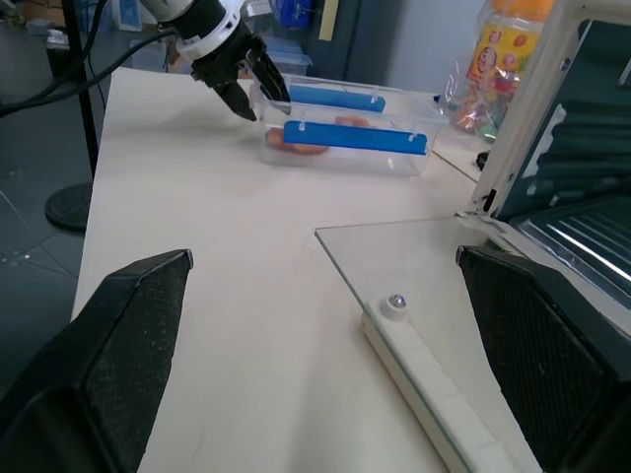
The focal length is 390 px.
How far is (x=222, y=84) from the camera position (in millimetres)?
389

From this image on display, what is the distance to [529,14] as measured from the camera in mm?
508

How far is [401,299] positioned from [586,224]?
19.7 cm

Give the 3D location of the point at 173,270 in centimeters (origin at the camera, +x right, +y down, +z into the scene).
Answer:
(-3.2, 0.8, 9.0)

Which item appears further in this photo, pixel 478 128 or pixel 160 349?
pixel 478 128

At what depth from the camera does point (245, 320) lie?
222mm

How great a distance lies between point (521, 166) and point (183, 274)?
278 mm

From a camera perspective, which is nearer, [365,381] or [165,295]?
[165,295]

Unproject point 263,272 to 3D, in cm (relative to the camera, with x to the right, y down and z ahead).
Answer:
(-3.1, 2.4, 25.7)

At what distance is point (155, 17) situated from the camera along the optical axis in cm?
34.3

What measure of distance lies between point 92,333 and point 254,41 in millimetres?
367

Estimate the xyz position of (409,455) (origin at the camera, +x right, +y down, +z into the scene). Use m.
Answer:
(0.043, 0.096, 0.168)

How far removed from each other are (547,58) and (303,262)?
0.21m

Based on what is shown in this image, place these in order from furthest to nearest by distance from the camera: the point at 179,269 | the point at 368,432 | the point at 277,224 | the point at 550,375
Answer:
1. the point at 277,224
2. the point at 368,432
3. the point at 179,269
4. the point at 550,375

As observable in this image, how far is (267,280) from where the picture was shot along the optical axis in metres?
0.25

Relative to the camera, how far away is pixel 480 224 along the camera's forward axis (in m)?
0.29

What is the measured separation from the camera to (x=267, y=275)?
256 millimetres

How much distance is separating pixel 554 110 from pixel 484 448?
0.23 meters

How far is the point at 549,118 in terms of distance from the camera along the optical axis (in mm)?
271

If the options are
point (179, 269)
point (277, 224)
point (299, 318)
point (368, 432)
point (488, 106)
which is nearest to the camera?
point (179, 269)

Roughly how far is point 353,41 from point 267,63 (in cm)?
73.3

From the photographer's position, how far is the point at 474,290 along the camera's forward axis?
0.09m

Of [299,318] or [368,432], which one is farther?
[299,318]
